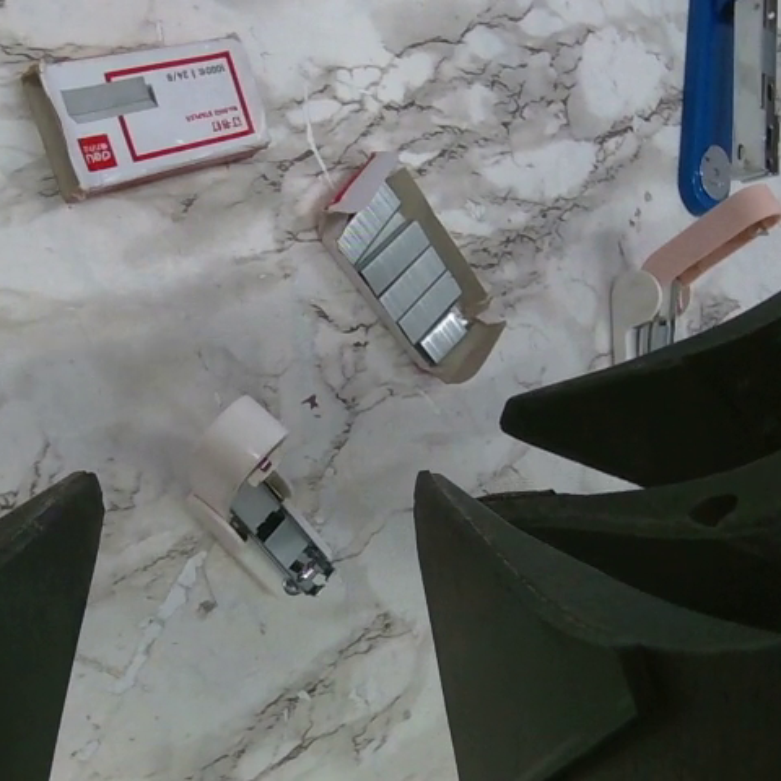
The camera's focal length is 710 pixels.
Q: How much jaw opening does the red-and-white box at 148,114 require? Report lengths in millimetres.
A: Best guess: 37 mm.
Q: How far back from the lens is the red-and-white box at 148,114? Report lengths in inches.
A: It's roughly 8.5 in from the lens.
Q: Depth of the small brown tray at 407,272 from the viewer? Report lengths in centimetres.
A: Looks like 27.8 cm.
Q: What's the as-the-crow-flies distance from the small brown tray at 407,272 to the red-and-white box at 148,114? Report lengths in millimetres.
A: It comes to 116 mm.
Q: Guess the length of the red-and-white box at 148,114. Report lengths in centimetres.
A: Estimated 7.0 cm.
